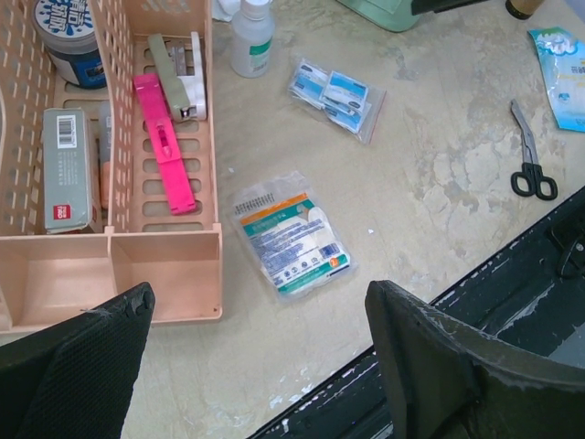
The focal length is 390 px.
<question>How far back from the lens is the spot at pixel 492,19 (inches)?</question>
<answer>23.0 in</answer>
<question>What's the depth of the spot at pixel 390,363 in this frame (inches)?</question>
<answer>5.2 in</answer>
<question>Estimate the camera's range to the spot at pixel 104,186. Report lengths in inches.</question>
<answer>14.4 in</answer>
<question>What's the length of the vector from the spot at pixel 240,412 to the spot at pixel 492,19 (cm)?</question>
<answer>62.9 cm</answer>
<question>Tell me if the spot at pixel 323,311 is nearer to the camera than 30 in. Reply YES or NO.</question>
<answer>YES</answer>
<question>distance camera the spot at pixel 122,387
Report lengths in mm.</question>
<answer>120 mm</answer>
